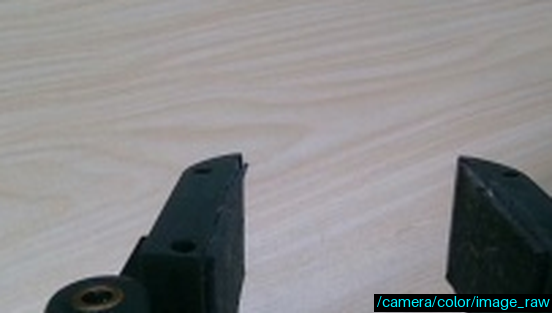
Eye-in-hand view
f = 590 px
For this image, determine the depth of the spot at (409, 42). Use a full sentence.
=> From the lens, the spot at (409, 42) is about 29.8 centimeters away.
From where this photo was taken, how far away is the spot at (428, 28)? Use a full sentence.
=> The spot at (428, 28) appears at a camera distance of 31.2 centimeters.
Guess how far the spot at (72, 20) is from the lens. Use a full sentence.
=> The distance from the camera to the spot at (72, 20) is 26.2 centimeters.
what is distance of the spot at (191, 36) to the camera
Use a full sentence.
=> The distance between the lens and the spot at (191, 36) is 26.9 centimeters.
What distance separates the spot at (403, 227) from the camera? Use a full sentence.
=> The depth of the spot at (403, 227) is 20.9 centimeters.
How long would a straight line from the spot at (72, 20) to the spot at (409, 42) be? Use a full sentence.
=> The spot at (409, 42) lies at a distance from the spot at (72, 20) of about 15.8 centimeters.
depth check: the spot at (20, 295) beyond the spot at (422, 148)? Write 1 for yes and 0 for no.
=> 0
